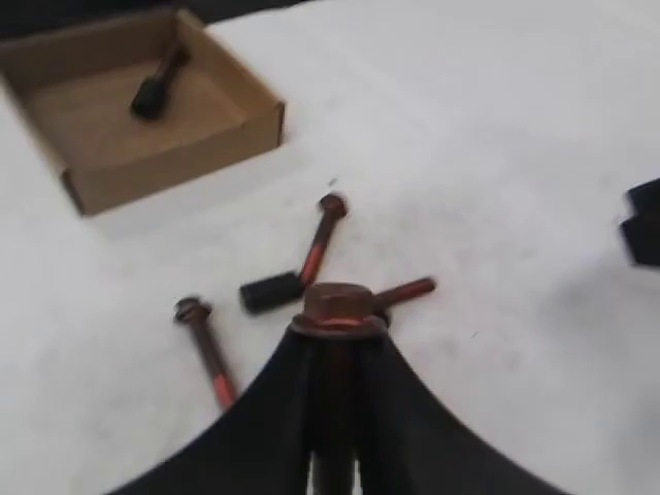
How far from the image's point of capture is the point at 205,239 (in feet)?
1.044

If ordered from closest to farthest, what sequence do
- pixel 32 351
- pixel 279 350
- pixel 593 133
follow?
pixel 279 350
pixel 32 351
pixel 593 133

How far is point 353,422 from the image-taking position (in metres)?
0.106

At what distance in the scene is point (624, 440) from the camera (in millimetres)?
261

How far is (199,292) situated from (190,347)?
0.035 metres

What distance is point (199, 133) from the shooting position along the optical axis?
0.386 metres

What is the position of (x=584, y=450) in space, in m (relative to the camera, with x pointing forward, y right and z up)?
(0.255, 0.126, -0.112)

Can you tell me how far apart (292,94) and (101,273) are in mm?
224

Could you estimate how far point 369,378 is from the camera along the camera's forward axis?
9.2 cm

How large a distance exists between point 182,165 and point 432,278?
7.02 inches

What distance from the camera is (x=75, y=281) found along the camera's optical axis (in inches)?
11.33

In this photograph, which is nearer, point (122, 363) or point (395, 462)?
point (395, 462)

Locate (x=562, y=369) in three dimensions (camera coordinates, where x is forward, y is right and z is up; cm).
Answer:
(28.4, 12.8, -8.0)

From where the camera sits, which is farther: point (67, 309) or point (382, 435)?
point (67, 309)

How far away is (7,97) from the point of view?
13.06 inches

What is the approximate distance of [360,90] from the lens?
45.2 cm

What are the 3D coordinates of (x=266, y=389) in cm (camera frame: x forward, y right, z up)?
(8.6, -1.1, -2.8)

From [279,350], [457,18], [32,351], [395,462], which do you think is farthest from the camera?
[457,18]

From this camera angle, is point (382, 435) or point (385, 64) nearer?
point (382, 435)

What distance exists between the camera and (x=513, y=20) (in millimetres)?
578

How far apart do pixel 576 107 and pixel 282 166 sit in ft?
0.935

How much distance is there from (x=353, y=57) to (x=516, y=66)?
0.538 feet

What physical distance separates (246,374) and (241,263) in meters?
0.072
